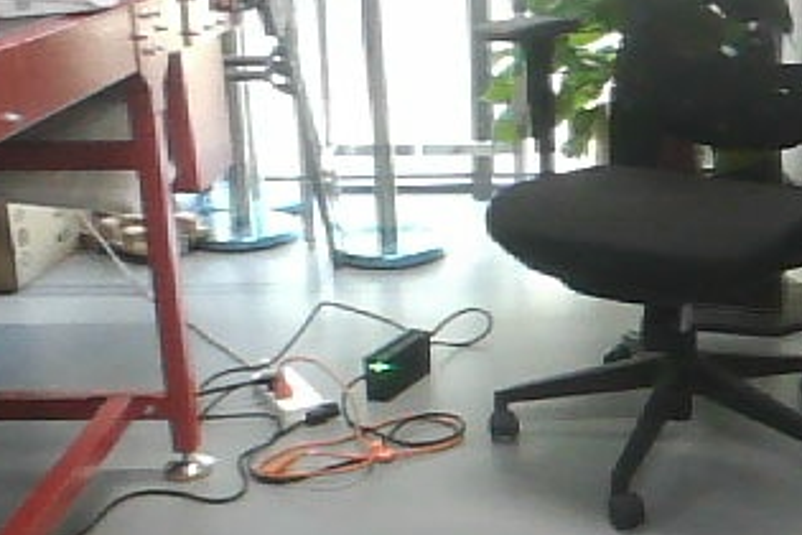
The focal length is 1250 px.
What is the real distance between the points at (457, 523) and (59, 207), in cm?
83.2
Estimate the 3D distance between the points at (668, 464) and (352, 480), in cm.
55.4
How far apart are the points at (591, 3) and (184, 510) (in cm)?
159.7
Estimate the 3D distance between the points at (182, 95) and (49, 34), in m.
0.449
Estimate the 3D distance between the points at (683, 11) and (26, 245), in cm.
175.9
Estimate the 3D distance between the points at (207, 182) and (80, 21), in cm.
49.5
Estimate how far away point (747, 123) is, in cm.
213.8
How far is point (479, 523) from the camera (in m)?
2.000
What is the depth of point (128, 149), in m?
1.972
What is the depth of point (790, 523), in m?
1.943
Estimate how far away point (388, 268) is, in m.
3.260
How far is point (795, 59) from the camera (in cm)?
210.5
